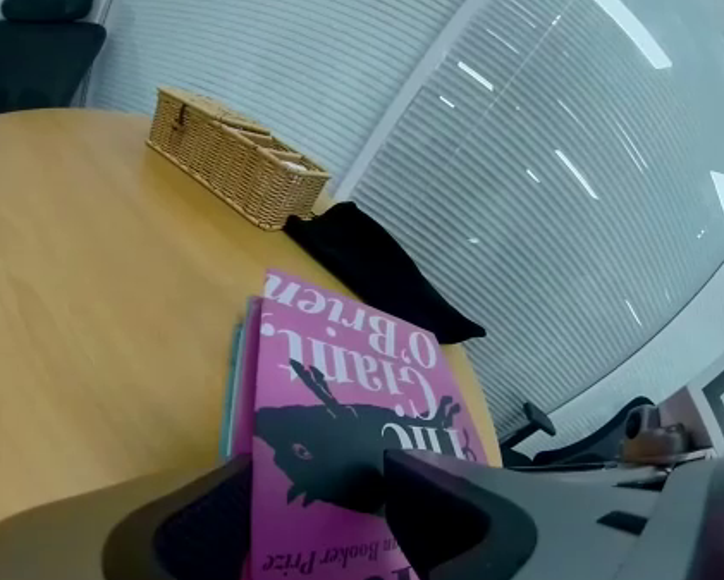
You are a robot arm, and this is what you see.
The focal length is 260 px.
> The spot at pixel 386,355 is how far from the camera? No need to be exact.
From the lens, the spot at pixel 386,355 is about 16 cm away.
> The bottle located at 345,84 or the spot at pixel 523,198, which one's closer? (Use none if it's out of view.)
none
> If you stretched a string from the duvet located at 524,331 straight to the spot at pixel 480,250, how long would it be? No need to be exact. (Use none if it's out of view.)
none
